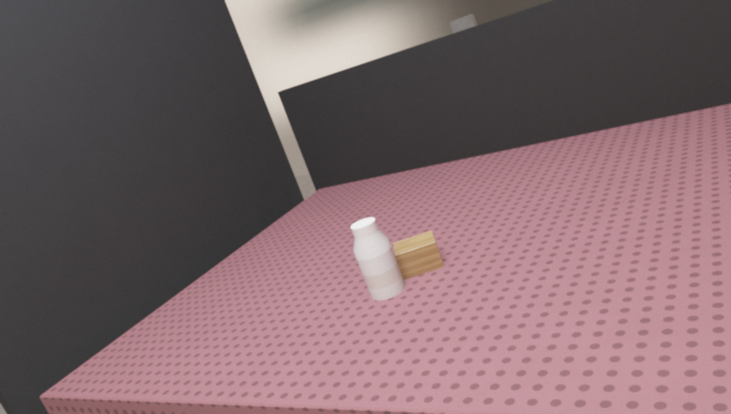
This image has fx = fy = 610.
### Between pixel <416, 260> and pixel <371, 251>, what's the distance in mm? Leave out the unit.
72

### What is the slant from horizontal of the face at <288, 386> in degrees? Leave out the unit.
0

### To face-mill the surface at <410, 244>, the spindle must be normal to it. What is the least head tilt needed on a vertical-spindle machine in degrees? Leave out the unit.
0

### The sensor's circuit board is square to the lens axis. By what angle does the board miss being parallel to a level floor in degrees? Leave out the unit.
75

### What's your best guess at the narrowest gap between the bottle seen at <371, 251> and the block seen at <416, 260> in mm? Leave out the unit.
4

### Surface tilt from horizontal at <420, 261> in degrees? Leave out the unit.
90

